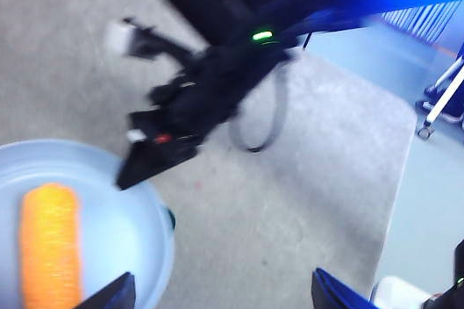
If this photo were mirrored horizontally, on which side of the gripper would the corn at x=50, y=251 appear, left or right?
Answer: right
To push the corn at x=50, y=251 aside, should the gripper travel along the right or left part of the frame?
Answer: left
